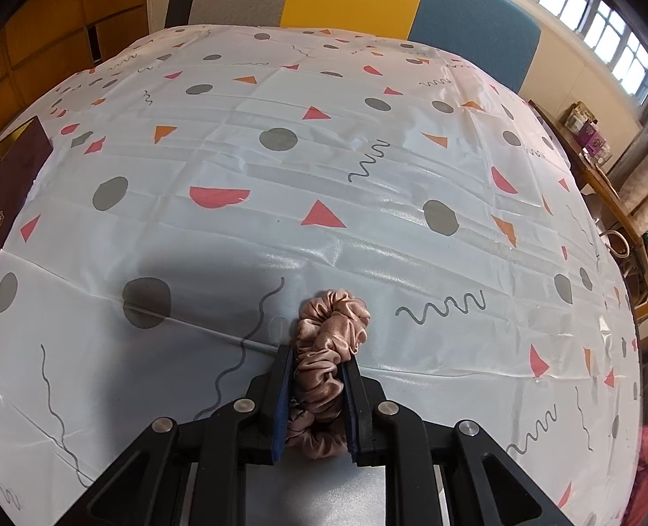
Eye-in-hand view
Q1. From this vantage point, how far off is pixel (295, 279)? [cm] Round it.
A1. 14 centimeters

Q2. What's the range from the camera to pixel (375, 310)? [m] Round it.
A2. 0.14 meters

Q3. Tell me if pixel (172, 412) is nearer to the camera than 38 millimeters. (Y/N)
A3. N

